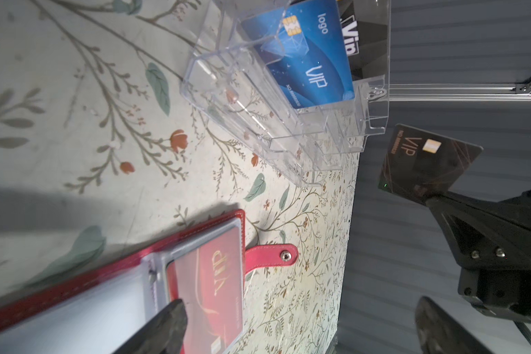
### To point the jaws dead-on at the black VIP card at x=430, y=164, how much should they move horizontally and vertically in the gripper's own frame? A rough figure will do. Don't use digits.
Right by one hundred millimetres; up by seventeen millimetres.

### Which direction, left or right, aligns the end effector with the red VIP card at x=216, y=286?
Left.

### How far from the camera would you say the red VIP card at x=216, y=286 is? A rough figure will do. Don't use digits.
One hundred fifty-two millimetres.

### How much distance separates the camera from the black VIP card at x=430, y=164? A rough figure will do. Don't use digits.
One hundred seventy-seven millimetres.

